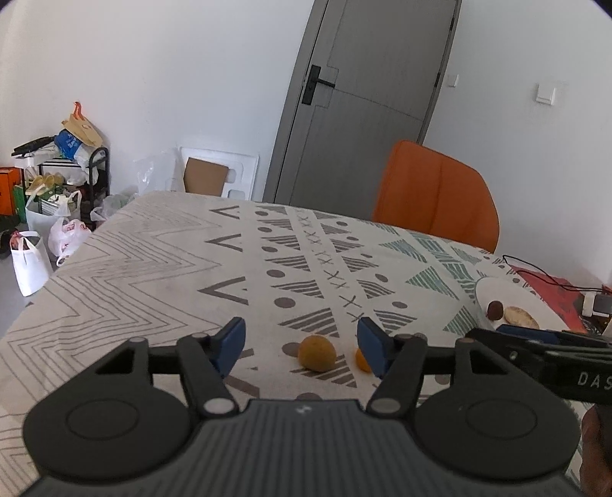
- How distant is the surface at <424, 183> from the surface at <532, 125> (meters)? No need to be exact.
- 0.70m
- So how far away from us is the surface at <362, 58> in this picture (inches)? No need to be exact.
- 51in
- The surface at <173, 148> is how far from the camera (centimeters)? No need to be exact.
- 135cm
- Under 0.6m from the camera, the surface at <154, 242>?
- yep
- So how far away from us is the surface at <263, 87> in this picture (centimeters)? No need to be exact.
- 133cm
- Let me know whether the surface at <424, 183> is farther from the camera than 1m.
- nope
